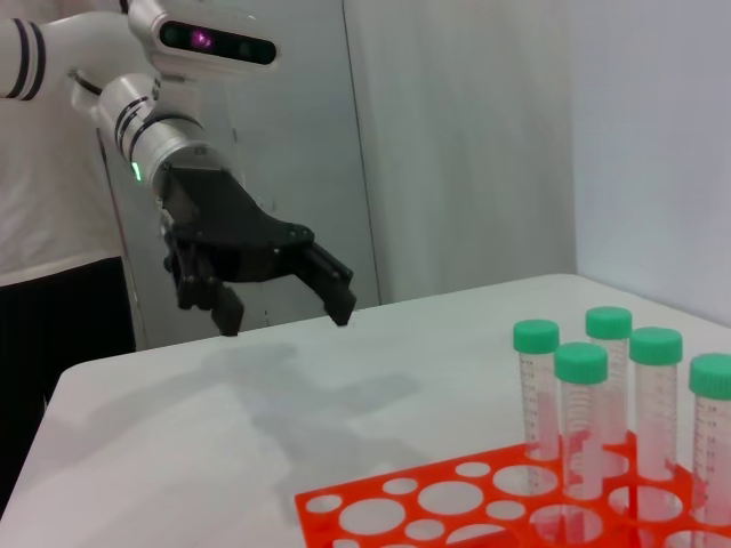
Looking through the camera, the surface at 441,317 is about 728 mm away.
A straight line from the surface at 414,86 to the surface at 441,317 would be 741 mm long.
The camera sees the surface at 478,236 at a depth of 1181 mm.
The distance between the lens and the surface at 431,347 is 646 mm.
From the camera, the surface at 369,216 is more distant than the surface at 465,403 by 1244 mm.
